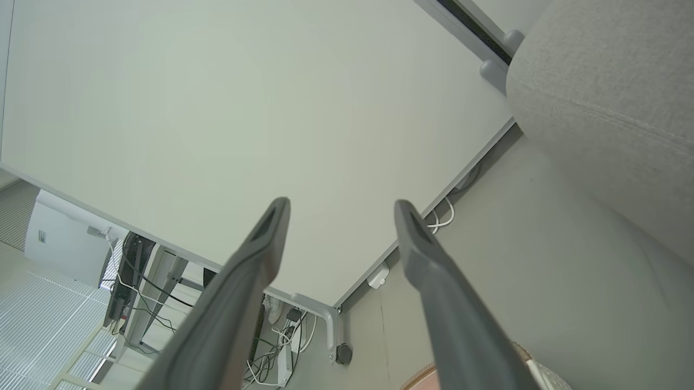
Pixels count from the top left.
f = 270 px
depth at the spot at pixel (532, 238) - 56.4 cm
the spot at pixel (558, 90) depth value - 27.0 cm
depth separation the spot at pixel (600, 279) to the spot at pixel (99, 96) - 21.6 cm
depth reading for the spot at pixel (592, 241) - 46.2 cm
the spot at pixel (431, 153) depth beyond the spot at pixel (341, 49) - 12.9 cm
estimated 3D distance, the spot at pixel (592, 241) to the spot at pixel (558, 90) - 35.4 cm
